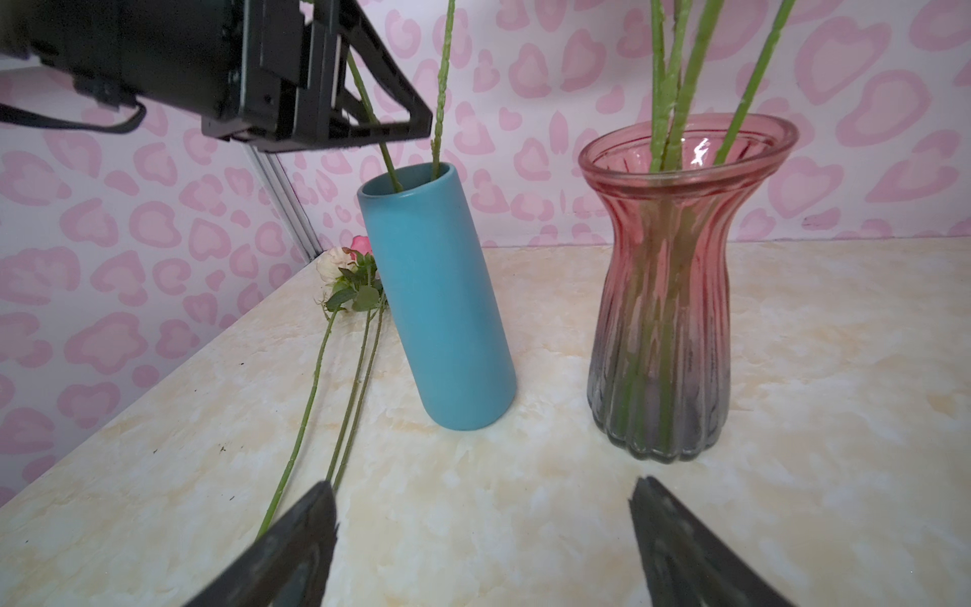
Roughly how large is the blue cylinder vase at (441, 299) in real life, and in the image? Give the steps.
True size ~ 21.9 cm
Endpoints: (402, 168), (480, 427)
Size in the image = sqrt((480 - 402)**2 + (427 - 168)**2) = 270 px
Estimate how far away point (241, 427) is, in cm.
39.7
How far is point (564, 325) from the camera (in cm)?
41.4
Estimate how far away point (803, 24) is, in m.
0.364
